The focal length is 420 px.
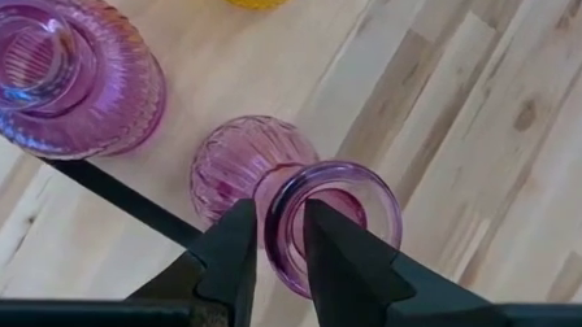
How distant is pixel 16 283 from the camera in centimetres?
34.5

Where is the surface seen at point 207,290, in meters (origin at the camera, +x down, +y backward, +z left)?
(0.018, -0.061, 0.012)

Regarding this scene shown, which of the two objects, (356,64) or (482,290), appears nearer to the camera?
(356,64)

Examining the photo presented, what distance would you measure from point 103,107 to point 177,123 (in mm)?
95

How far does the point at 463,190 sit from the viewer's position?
440 mm

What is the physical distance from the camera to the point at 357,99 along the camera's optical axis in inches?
16.13

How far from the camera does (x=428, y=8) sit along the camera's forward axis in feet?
1.383

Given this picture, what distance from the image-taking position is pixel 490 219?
0.449 meters

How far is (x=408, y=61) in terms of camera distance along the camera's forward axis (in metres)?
0.420

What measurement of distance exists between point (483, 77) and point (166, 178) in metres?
0.348

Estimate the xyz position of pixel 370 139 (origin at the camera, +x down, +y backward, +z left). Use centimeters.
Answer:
(-2.4, -41.5, -7.6)

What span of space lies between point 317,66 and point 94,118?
0.145 meters

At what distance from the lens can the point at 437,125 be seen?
43.0cm

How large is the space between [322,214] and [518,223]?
428mm

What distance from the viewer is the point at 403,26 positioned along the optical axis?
0.416m

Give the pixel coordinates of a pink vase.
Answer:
(257, 173)

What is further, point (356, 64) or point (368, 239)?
point (356, 64)
